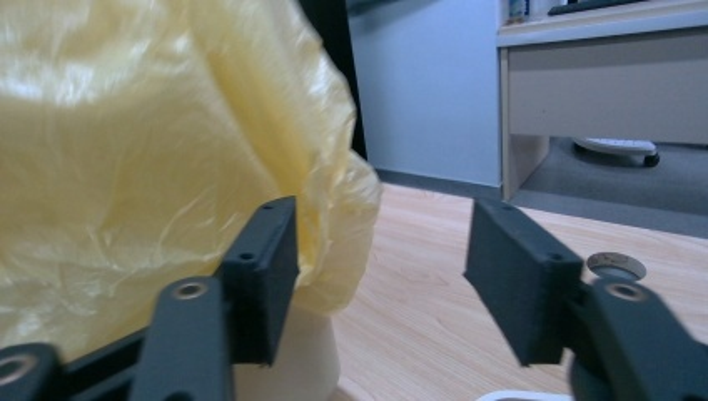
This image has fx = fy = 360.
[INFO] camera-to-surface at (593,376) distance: 0.064 m.
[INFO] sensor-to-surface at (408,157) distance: 1.909 m.
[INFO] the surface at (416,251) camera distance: 0.456 m.
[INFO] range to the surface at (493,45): 1.374 m.
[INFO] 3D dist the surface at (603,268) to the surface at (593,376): 0.377 m.
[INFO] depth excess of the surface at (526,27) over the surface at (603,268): 0.936 m.
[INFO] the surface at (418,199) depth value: 0.577 m.
